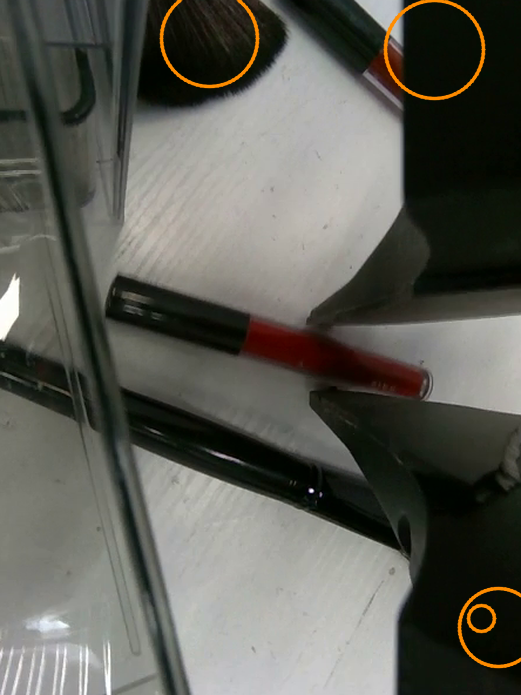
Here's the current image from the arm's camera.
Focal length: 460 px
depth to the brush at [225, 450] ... 13.2 cm.
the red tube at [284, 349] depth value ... 13.7 cm.
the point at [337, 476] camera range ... 14.4 cm.
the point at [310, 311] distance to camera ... 14.5 cm.
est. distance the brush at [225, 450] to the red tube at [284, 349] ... 3.4 cm.
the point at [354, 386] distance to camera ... 15.1 cm.
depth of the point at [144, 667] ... 13.1 cm.
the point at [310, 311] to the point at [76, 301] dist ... 6.9 cm.
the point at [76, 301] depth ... 12.6 cm.
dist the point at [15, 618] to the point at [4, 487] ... 3.4 cm.
